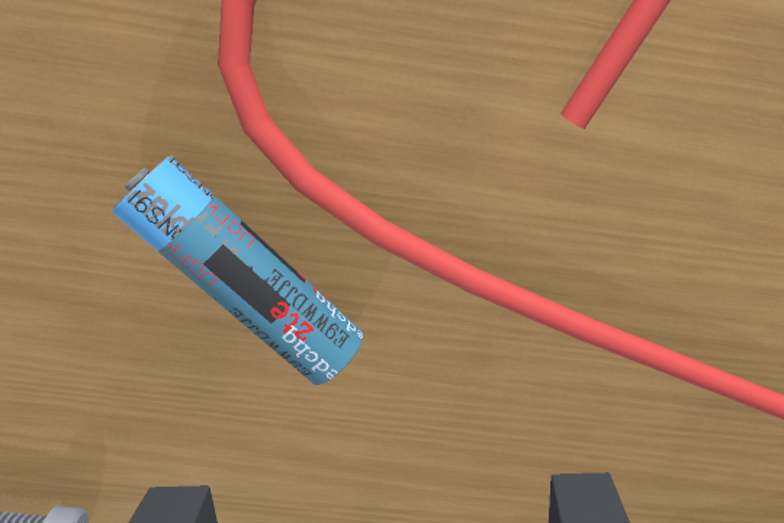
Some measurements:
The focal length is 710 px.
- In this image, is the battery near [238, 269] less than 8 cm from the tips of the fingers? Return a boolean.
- true
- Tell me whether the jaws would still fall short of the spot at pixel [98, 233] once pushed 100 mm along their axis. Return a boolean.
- false
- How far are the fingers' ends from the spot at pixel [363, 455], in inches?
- 2.5 in
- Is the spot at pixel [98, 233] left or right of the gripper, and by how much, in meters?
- 0.058 m to the left
